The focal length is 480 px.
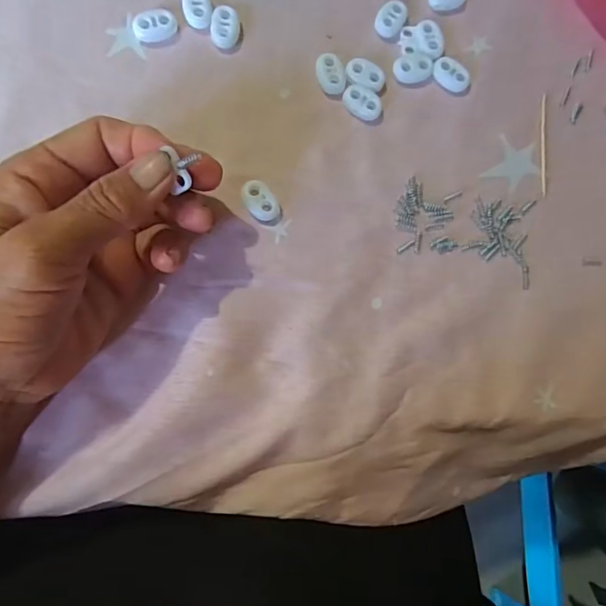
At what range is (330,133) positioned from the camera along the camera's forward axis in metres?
0.262

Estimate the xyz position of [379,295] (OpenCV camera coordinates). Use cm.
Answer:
(4.0, -0.4, 25.3)

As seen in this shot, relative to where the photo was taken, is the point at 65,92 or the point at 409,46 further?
the point at 409,46

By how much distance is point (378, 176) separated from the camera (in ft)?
0.859

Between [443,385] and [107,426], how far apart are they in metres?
0.169

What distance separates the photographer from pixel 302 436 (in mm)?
237

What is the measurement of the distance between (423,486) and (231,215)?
177mm

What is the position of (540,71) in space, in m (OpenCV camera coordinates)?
(0.137, -0.133, 0.279)

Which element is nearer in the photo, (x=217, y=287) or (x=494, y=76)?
(x=217, y=287)

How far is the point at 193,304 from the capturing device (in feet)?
0.798

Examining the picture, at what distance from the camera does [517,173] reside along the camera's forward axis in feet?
0.893

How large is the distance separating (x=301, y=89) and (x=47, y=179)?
14.1 centimetres

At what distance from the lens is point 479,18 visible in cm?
28.0

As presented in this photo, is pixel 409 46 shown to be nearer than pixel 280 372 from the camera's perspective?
No

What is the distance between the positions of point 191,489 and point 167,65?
0.218 m

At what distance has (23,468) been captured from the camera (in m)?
0.231

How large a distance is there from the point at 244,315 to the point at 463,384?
11.9 centimetres

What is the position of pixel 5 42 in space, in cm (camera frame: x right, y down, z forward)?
(-15.1, -13.2, 24.5)

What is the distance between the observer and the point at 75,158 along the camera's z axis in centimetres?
19.7

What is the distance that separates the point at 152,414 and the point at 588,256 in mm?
247

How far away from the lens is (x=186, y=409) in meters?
0.230
